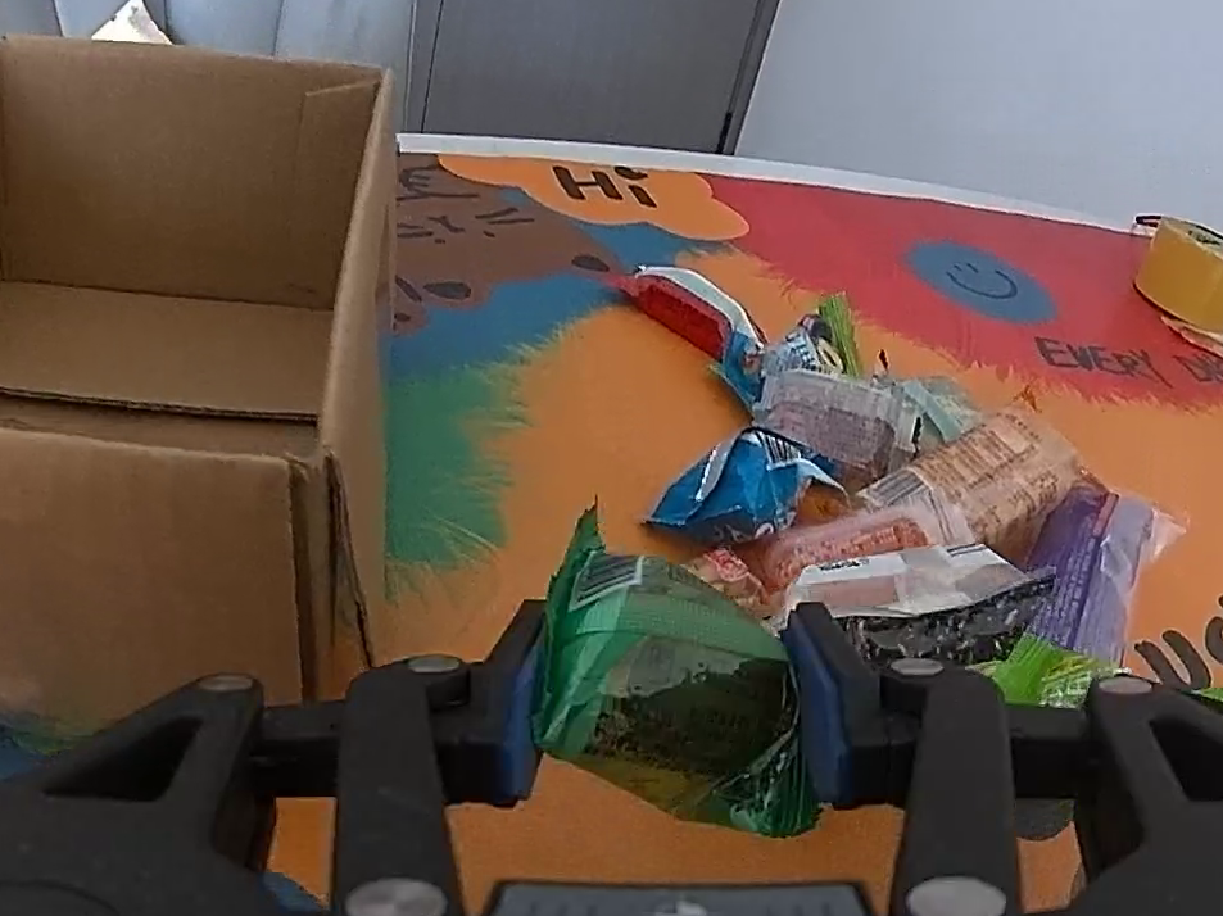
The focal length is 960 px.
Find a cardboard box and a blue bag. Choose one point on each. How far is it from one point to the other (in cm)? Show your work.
Cardboard box: pixel (22, 361), depth ≈ 26.3 cm
Blue bag: pixel (741, 483), depth ≈ 28.0 cm
Gap in the image plane ≈ 23.9 cm
Depth gap = 28.0 - 26.3 = 1.7 cm
Total distance = √(gap in the image plane² + depth gap²) = √(23.9² + 1.7²) = 24.0 cm
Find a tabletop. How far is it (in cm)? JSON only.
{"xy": [946, 258], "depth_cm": 53.5}
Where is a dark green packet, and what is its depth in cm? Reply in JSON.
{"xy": [676, 694], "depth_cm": 12.7}
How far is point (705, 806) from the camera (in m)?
0.127
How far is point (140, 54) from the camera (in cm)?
26.6
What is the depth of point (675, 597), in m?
0.137
